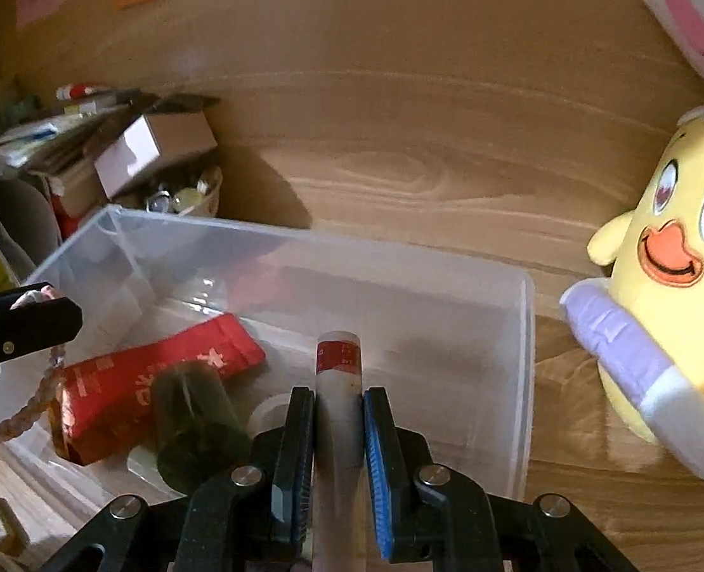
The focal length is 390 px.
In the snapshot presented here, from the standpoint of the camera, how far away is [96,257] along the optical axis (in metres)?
0.22

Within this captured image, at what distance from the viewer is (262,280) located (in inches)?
8.50

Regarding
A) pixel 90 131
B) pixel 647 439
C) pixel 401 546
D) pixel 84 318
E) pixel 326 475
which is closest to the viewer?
pixel 401 546

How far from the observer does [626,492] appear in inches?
5.77

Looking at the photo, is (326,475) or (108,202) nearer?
(326,475)

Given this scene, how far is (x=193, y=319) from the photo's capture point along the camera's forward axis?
0.818ft

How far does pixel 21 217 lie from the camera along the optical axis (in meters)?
0.23

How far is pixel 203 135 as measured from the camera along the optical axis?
28.1 centimetres

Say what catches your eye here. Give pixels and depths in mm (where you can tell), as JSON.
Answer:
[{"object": "dark green cylinder", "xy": [195, 423], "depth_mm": 136}, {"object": "red band", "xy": [338, 356]}, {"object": "red packet", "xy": [110, 398], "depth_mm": 173}, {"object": "clear plastic bin", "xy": [522, 328]}]

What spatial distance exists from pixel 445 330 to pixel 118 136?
257 mm

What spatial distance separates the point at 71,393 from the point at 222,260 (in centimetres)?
11.7

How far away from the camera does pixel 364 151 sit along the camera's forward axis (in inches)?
10.58

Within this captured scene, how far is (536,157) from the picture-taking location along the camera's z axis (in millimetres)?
228

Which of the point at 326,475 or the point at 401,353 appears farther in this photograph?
the point at 401,353

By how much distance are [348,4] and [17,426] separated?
0.29 meters

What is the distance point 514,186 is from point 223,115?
0.23m

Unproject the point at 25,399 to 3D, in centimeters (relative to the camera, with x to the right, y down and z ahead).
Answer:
(-19.0, 6.4, 16.2)

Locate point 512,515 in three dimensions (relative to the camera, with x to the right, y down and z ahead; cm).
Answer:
(3.4, 4.7, 6.6)
